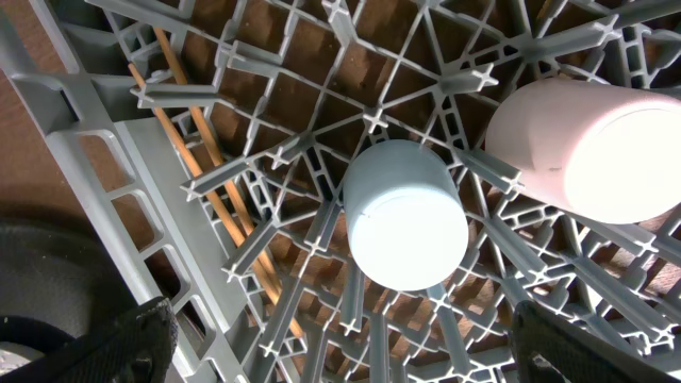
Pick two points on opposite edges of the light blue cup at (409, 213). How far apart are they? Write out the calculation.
Physical span ≈ 5.5 cm
Edges: (347, 226), (461, 203)
Span in the image = √((461 - 347)² + (226 - 203)²) = 116 px
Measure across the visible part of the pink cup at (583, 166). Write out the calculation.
Physical span ≈ 6.4 cm
Edges: (576, 213), (596, 84)
Span in the image = √((596 - 576)² + (213 - 84)²) = 131 px
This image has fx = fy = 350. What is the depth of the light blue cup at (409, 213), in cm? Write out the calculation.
Distance from the camera = focal length × physical span / span in the image = 350 × 5.5 / 116 = 16.6 cm
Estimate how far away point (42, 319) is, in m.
0.338
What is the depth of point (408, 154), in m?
0.203
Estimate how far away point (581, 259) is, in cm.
25.0
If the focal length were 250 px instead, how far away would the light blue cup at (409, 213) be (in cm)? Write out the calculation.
Distance from the camera = focal length × physical span / span in the image = 250 × 5.5 / 116 = 11.9 cm
